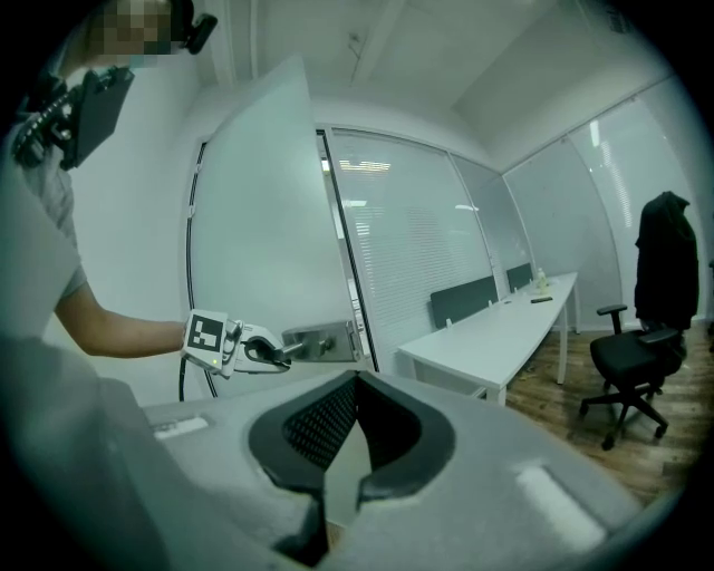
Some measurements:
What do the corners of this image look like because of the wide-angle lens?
dark and rounded off
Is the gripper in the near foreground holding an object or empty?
empty
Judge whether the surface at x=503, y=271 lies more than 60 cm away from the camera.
yes
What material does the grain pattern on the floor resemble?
wood
